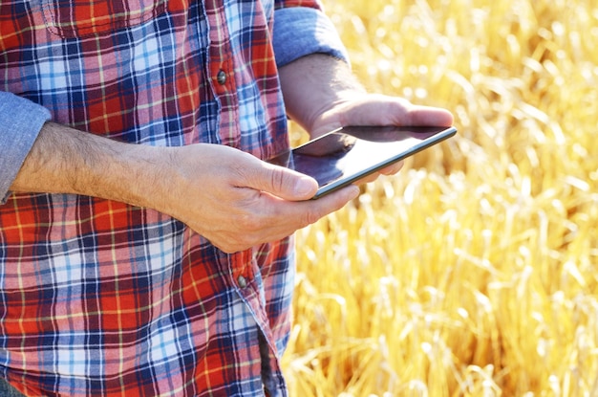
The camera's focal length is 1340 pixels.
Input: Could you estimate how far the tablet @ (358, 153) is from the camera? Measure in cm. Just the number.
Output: 126
